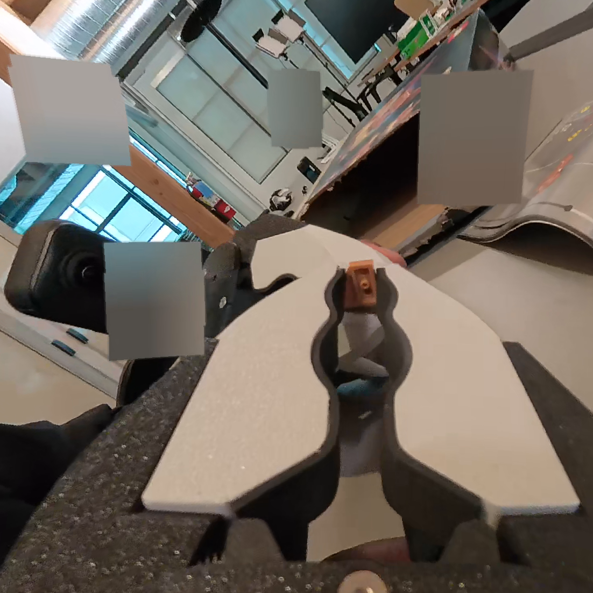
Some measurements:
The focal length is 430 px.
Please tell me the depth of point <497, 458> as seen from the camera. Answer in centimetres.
Approximately 6.6 centimetres

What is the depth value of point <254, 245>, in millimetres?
Approximately 223 millimetres

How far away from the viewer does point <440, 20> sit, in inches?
Approximately 127.4 inches

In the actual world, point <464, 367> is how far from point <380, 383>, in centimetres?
Approximately 19.7 centimetres

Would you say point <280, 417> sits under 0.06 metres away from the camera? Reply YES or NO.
NO

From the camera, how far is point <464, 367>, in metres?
Approximately 0.084 metres

